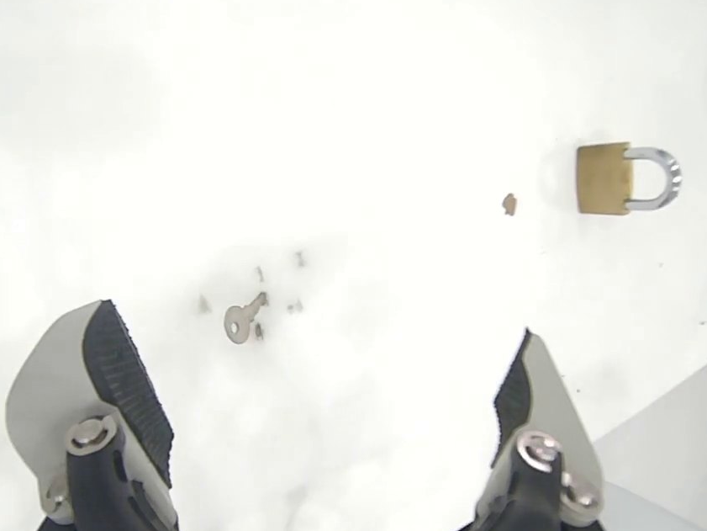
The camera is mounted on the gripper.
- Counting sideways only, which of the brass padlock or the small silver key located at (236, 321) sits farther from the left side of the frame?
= the brass padlock
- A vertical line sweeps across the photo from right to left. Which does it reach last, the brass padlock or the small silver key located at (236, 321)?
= the small silver key
